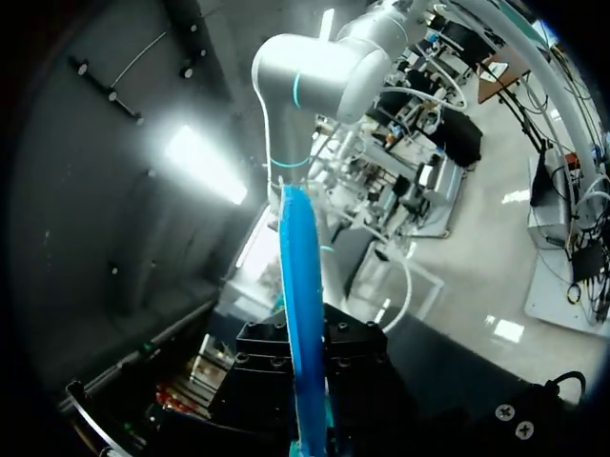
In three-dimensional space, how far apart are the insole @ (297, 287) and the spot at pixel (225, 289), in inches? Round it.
282 inches
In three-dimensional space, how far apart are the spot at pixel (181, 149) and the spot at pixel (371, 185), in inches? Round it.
135 inches
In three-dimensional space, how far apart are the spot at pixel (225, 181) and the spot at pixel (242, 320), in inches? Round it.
78 inches
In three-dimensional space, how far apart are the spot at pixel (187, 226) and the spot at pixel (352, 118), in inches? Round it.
162 inches
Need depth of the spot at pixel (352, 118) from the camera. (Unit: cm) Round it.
24 centimetres
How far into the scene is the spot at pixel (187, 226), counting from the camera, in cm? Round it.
344 centimetres
